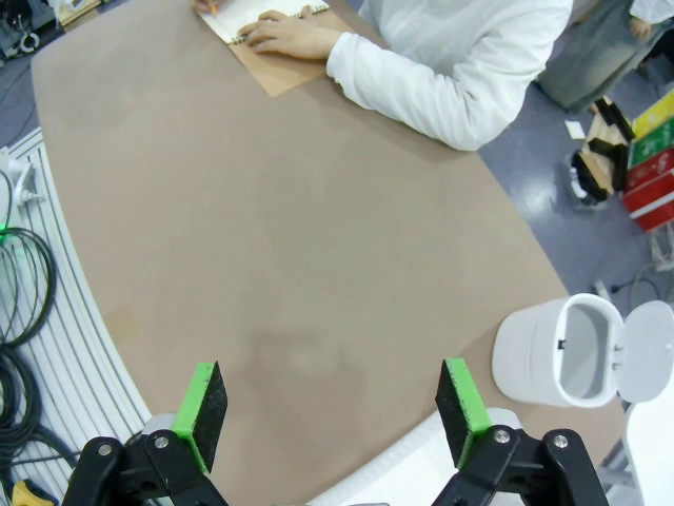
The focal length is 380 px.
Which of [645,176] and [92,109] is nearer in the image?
[92,109]

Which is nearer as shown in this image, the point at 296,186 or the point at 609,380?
the point at 609,380

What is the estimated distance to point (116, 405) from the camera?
51.9 centimetres

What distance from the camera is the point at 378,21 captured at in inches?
24.98

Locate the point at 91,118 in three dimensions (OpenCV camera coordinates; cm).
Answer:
(-39.2, -23.1, 48.8)

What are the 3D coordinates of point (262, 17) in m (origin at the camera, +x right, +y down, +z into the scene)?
(-0.125, -0.410, 0.537)

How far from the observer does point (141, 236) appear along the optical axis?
0.461 m

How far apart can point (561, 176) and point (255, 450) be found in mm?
1890

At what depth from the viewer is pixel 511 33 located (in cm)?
43.9

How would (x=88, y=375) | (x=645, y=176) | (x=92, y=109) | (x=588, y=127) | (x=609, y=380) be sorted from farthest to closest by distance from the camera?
(x=588, y=127) > (x=645, y=176) > (x=88, y=375) > (x=92, y=109) > (x=609, y=380)

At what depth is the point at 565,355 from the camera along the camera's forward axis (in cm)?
47.8

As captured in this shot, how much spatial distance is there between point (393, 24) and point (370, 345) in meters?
0.556

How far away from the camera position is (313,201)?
506 mm

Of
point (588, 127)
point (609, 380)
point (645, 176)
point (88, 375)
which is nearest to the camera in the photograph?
point (609, 380)

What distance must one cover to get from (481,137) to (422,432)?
1.373 ft

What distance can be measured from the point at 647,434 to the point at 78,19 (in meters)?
2.353

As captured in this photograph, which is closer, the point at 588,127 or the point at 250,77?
the point at 250,77

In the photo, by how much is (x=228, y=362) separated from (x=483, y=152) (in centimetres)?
157.3

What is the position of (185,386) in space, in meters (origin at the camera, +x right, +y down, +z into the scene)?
(-0.185, 0.148, 0.427)

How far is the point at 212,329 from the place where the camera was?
1.471ft

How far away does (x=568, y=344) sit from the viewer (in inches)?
18.66

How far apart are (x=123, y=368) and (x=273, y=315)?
0.292 m

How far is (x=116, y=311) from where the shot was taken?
43.3 cm
